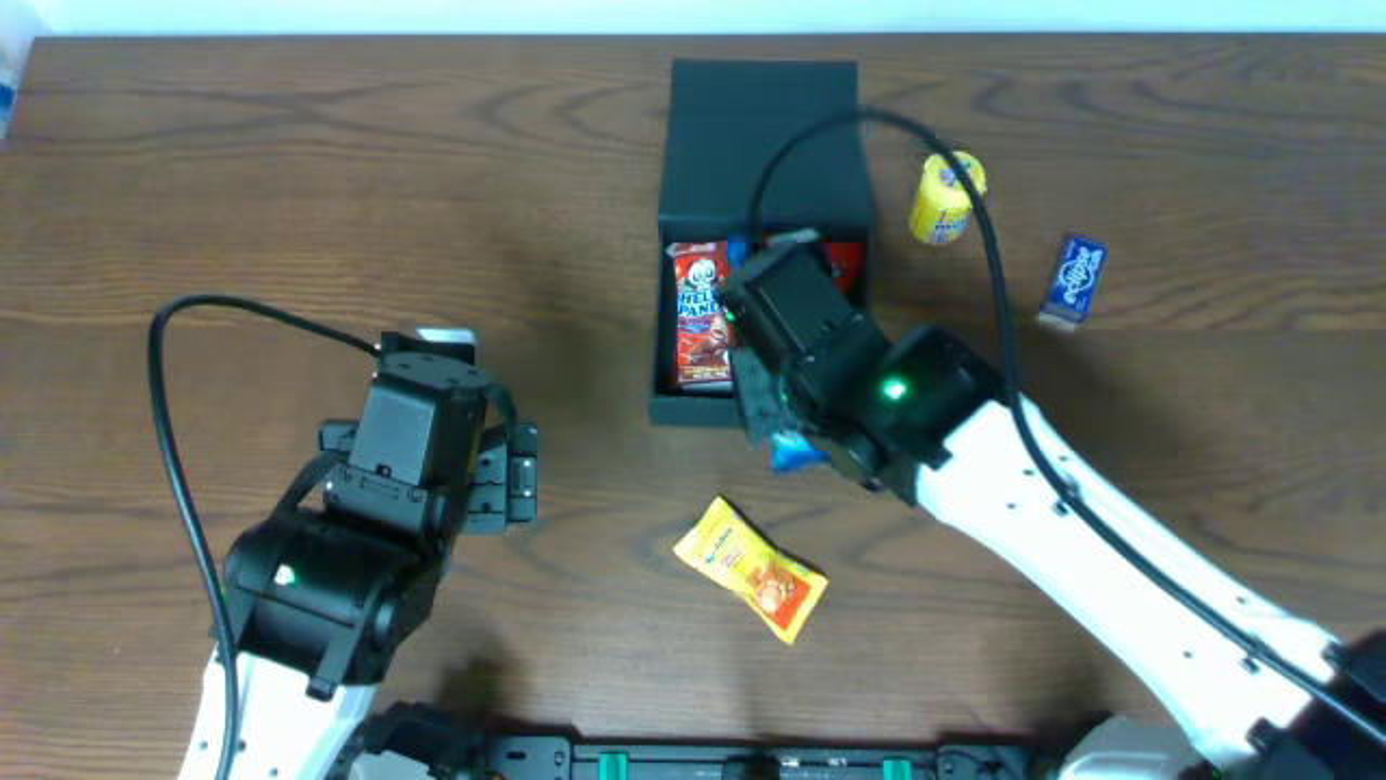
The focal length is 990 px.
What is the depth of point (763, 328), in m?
0.549
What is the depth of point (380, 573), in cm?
44.9
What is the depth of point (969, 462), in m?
0.466
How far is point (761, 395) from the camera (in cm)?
66.1
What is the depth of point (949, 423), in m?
0.477
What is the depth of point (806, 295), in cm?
52.9
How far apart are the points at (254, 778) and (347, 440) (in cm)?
22.9
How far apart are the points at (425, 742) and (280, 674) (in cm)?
28.3
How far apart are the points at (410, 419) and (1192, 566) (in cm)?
36.4
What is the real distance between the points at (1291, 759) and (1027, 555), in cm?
12.8
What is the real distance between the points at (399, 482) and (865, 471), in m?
0.231
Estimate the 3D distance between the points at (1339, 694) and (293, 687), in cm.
46.4
